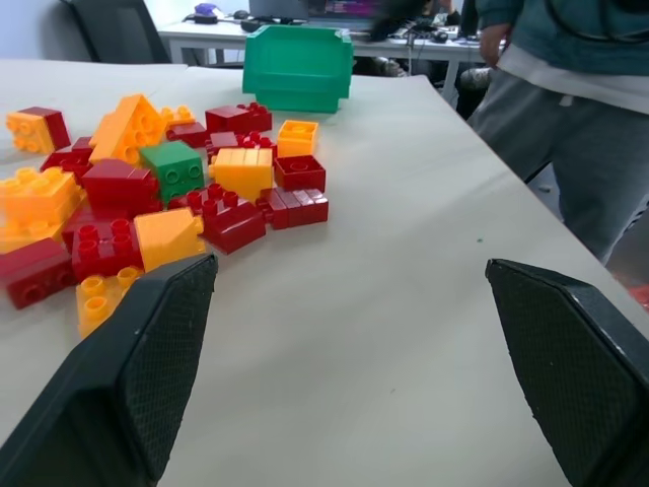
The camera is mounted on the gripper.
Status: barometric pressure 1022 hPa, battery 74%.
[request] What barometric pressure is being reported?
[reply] The reported barometric pressure is 1022 hPa.
[request] How distant is the point at (x=600, y=466) from the person at (x=569, y=121)?
[reply] Looks like 0.914 m.
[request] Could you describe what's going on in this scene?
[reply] A pile of red, orange and green toy building blocks sits on a pale table, with a green plastic bin behind it. Two dark gripper fingers reach in from the bottom corners. Someone in grey trousers stands at the right, and a cluttered desk is visible in the background.
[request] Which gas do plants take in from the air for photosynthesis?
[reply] Plants take in carbon dioxide for photosynthesis.
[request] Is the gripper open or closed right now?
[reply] It is open.
